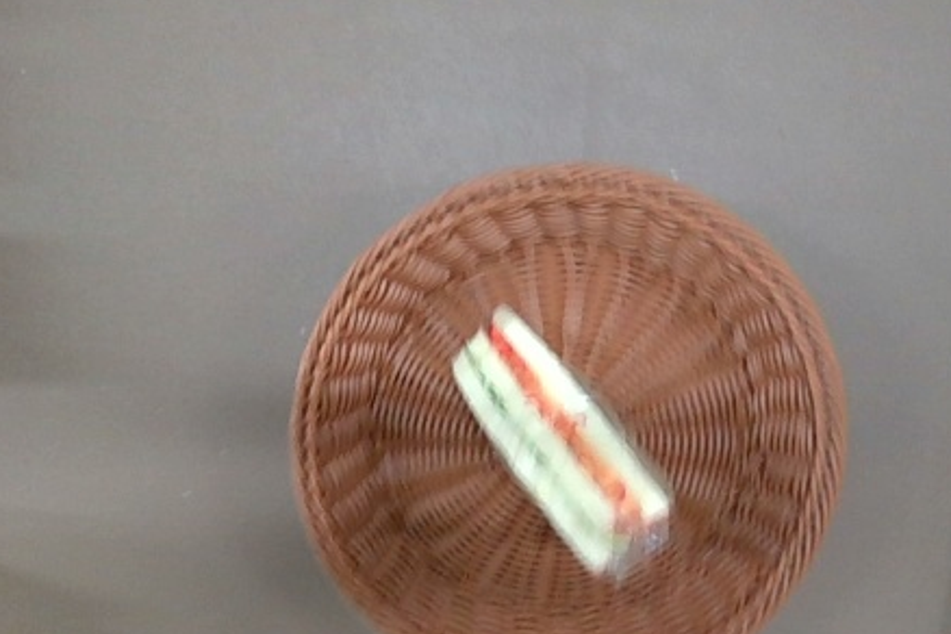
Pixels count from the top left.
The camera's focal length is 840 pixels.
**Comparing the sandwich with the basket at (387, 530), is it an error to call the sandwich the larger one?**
Yes.

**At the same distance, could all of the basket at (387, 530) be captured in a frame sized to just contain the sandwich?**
No.

